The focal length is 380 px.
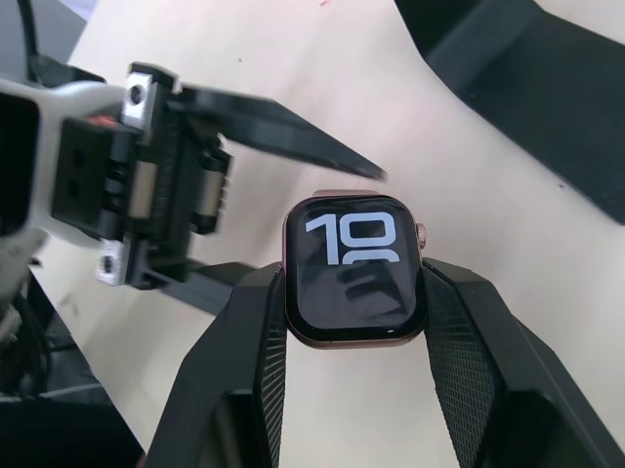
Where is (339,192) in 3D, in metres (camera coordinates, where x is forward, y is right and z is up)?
(0.114, 0.008, 0.012)

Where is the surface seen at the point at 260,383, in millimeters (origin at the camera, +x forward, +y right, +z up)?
(60, -8, -24)

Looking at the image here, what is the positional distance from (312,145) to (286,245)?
49 mm

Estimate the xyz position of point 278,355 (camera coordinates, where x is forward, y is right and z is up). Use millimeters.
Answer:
(80, -7, -25)

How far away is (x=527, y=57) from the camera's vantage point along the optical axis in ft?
0.555

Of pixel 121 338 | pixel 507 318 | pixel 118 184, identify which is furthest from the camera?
pixel 121 338

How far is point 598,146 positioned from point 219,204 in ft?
0.492

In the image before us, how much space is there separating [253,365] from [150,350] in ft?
0.796

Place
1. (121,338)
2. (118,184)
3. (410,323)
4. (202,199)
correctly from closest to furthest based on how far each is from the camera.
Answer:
1. (410,323)
2. (118,184)
3. (202,199)
4. (121,338)

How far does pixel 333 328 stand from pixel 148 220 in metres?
0.082

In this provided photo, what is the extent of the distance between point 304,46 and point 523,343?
26.3 cm

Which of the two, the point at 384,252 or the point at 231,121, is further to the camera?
the point at 231,121

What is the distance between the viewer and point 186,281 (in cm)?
14.9

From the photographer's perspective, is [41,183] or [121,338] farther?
[121,338]

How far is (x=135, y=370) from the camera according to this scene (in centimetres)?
27.6

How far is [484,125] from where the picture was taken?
0.586 feet

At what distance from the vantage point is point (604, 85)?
149 millimetres

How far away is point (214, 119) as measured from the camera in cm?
14.0

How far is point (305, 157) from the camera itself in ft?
0.457

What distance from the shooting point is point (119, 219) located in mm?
130

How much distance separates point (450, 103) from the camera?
0.193 meters

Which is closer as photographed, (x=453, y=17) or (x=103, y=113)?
(x=103, y=113)

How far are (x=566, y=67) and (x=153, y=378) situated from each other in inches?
11.44
